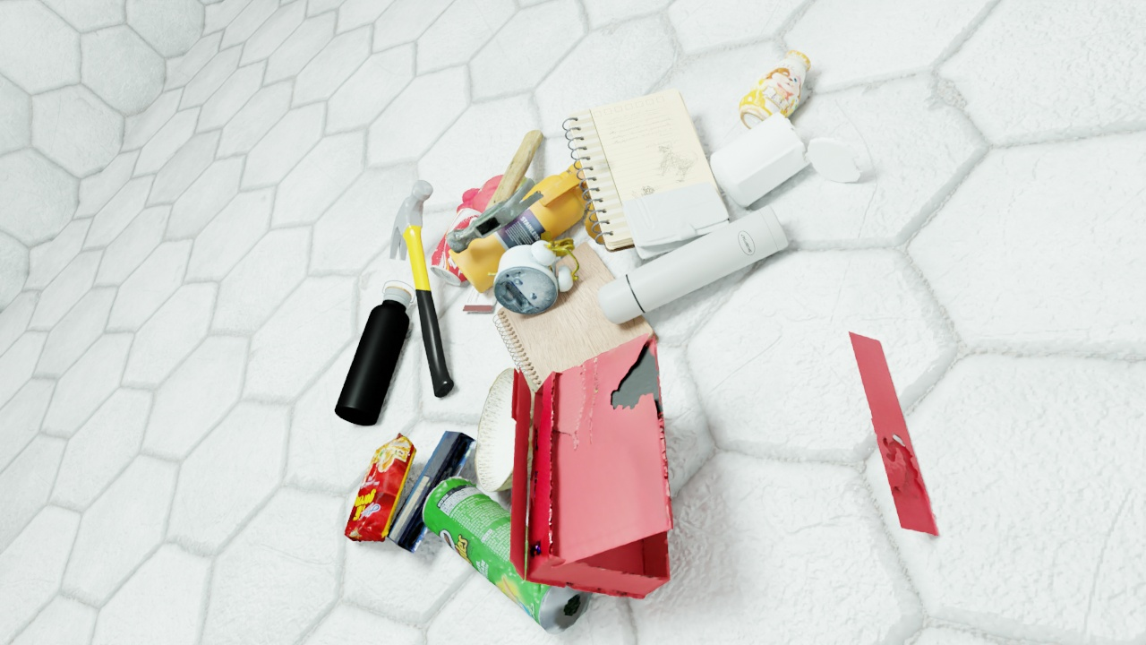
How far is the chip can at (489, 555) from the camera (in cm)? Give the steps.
Edge pixels: (433, 489), (579, 616)
Physical size across the line of sight ≈ 20.8 cm
Size in pixels = √((579 - 433)² + (616 - 489)²) = 194 px
Focal length ≈ 820 px
Distance = focal length × physical size / size in pixels = 820 × 20.8 / 194 = 87.9 cm
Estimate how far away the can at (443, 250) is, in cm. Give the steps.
Edge pixels: (464, 207), (450, 285)
Physical size across the line of sight ≈ 11.8 cm
Size in pixels = √((464 - 450)² + (285 - 207)²) = 79 px
Distance = focal length × physical size / size in pixels = 820 × 11.8 / 79 = 122.5 cm
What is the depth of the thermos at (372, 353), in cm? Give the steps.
Edge pixels: (404, 283), (353, 424)
Physical size across the line of sight ≈ 22.0 cm
Size in pixels = √((404 - 353)² + (424 - 283)²) = 150 px
Distance = focal length × physical size / size in pixels = 820 × 22.0 / 150 = 120.3 cm
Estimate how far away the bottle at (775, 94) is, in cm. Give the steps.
Edge pixels: (745, 126), (810, 61)
Physical size across the line of sight ≈ 11.7 cm
Size in pixels = √((810 - 745)² + (126 - 61)²) = 92 px
Distance = focal length × physical size / size in pixels = 820 × 11.7 / 92 = 104.3 cm
